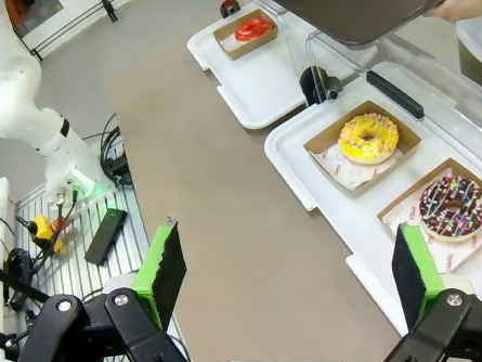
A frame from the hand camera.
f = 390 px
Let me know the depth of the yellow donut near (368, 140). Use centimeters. About 60.2 cm from the camera.
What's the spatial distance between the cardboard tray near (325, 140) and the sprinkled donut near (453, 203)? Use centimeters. Just about 24.1 cm.
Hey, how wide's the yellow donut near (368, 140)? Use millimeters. Close to 93 mm.
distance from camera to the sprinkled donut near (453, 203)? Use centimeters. Estimated at 47.2 cm.
